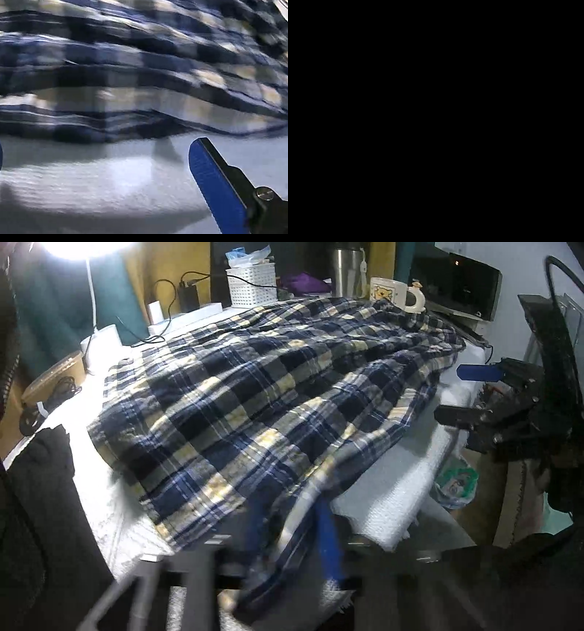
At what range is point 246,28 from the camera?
22.5 cm

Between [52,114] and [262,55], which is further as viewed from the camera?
[262,55]

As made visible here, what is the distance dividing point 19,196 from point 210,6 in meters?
0.225

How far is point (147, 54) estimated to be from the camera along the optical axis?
0.498ft

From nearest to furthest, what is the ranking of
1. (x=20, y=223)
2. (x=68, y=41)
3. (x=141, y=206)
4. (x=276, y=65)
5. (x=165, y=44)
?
(x=20, y=223) < (x=141, y=206) < (x=68, y=41) < (x=165, y=44) < (x=276, y=65)

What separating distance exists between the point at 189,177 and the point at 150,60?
0.234ft

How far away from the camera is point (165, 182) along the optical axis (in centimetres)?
13.3

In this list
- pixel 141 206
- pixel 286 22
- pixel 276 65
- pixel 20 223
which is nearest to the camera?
pixel 20 223

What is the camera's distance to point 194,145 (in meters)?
0.116

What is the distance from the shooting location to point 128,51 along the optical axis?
0.149 metres

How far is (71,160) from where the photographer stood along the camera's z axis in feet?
0.418

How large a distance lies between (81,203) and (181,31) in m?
0.142

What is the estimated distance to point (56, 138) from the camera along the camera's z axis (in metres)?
0.130

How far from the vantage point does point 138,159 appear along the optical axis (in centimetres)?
13.8

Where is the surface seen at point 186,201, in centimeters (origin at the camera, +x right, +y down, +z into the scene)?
(2.4, 4.6, 13.0)

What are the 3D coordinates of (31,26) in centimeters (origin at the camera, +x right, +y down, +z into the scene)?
(-7.7, -6.2, 15.4)

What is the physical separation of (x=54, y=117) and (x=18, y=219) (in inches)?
2.28

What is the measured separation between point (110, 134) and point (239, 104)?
0.080m

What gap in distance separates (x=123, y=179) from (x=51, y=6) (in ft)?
0.395

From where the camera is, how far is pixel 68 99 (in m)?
0.136

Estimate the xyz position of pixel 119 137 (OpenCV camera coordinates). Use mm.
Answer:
(-13, 11, 140)

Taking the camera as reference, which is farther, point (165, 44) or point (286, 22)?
point (286, 22)

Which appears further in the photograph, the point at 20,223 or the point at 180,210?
the point at 180,210
